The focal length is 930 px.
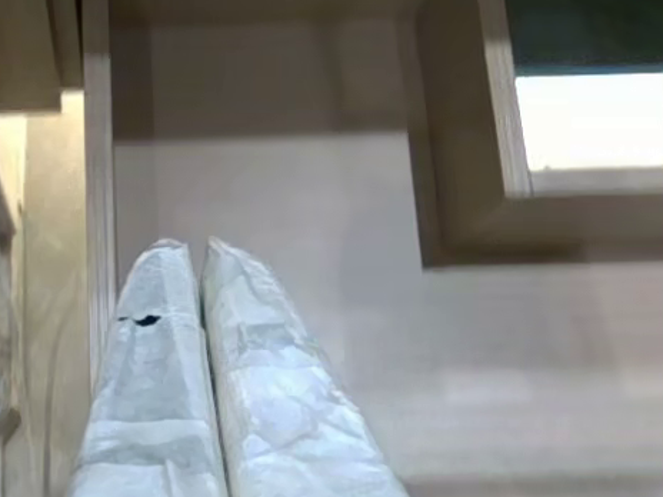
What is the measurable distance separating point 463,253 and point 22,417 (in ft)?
1.33

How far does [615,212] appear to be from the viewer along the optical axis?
25.24 inches

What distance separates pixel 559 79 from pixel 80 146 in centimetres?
42.1

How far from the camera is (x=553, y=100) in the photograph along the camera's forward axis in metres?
0.74

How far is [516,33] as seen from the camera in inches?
29.55

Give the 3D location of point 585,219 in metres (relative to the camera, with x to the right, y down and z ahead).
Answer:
(0.154, -0.017, 0.647)

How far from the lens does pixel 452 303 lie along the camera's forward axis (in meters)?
0.66

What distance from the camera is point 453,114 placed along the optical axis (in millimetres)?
653

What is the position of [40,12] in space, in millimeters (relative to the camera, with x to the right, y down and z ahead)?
(-184, -151, 576)

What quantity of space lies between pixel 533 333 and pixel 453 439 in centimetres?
9.3

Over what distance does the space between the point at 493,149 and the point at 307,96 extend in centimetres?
15.6

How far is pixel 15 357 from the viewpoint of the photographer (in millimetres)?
791

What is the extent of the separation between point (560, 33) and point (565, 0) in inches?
1.15

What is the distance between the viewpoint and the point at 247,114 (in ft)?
2.22

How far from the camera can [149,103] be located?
26.13 inches

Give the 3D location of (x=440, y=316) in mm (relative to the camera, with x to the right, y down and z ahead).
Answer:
(68, 46, 659)

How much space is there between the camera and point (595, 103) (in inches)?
29.41
